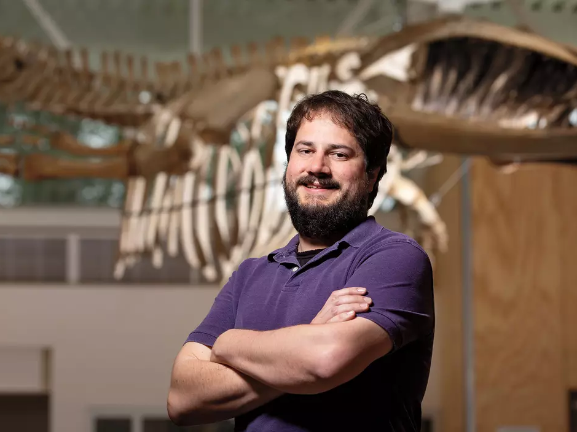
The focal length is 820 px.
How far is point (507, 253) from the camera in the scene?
22.5ft

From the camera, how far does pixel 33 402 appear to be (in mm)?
8337

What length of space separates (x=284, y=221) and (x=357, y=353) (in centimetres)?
331

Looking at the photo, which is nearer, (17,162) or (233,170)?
(17,162)

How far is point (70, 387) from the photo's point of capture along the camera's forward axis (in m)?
7.63

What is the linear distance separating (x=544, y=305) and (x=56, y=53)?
14.4 feet

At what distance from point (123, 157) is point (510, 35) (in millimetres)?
1988

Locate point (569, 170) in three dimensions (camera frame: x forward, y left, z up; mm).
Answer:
(6860, -2363, 385)

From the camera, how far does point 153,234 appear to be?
447 centimetres

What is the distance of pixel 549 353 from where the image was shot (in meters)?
6.69

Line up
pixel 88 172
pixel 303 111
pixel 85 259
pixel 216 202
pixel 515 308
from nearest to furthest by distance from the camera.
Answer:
pixel 303 111, pixel 88 172, pixel 216 202, pixel 515 308, pixel 85 259

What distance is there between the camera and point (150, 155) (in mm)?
3959

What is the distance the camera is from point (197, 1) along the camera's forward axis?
8.17m

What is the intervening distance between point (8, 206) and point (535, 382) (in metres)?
5.23

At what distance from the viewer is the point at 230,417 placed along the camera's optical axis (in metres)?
1.57

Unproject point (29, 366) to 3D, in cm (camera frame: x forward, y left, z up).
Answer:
(783, 248, -144)

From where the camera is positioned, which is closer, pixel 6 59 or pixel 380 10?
pixel 6 59

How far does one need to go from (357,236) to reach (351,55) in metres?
3.07

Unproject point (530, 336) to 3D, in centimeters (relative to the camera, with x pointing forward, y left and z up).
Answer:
(674, -200, -100)

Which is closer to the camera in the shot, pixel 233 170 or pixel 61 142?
pixel 61 142

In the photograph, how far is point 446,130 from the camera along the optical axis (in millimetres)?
3931

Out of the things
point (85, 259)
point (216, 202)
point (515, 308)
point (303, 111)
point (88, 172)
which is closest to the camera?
point (303, 111)

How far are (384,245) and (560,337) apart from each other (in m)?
5.67
